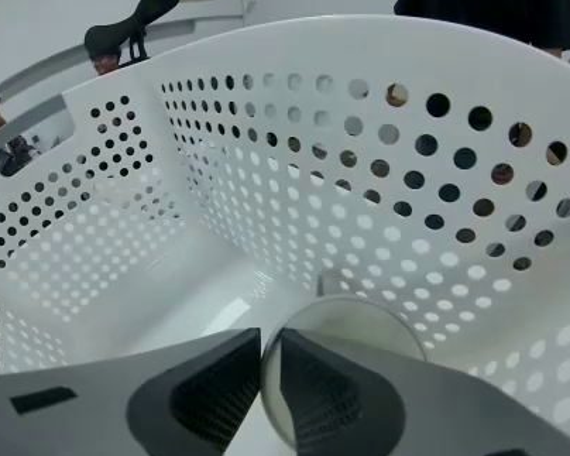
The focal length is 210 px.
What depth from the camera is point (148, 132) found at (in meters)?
0.179

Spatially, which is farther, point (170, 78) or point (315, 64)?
point (170, 78)

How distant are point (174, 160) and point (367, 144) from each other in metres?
0.196

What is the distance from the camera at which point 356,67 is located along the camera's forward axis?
66 mm

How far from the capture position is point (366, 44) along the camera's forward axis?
60 mm

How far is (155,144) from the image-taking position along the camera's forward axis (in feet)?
0.619

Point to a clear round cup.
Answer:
(368, 321)

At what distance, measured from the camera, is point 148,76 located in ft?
0.474

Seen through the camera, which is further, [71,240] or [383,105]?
[71,240]

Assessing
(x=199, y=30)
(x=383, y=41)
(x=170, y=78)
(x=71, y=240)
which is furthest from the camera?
(x=199, y=30)

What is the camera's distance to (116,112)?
5.83 inches

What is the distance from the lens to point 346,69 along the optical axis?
69 millimetres

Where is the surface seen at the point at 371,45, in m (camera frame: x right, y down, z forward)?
(0.031, -0.064, 0.059)

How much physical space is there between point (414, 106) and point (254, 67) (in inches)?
2.96

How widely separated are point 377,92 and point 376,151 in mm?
23

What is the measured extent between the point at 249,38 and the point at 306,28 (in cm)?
3.2

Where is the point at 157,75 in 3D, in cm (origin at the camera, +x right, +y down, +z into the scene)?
(-10.5, -12.8, 13.8)

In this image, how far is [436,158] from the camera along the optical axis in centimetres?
6.7
